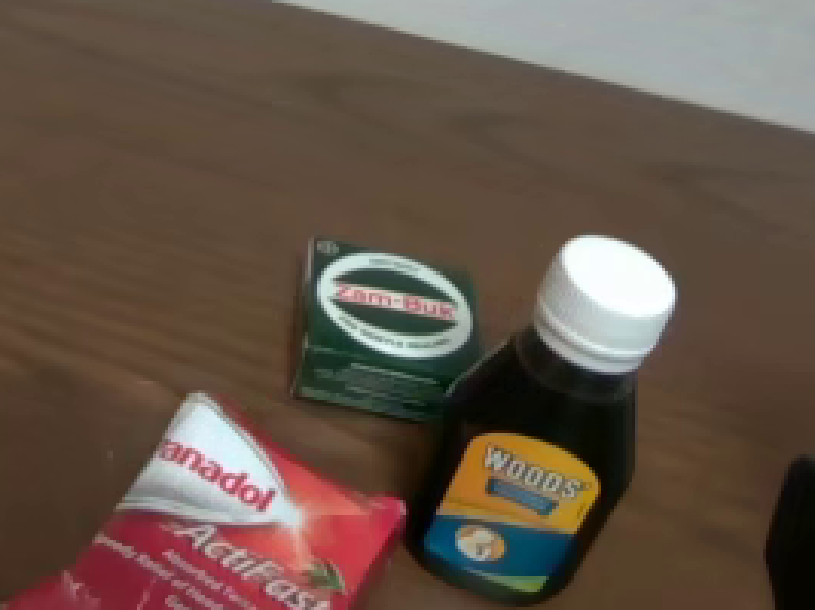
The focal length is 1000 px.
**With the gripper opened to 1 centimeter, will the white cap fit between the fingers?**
no

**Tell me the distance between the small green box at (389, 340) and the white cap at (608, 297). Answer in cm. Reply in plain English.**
Best guess: 11.3 centimeters.

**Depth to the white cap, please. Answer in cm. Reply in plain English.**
About 23.2 centimeters.

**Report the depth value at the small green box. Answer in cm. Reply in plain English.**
Its depth is about 33.4 centimeters.

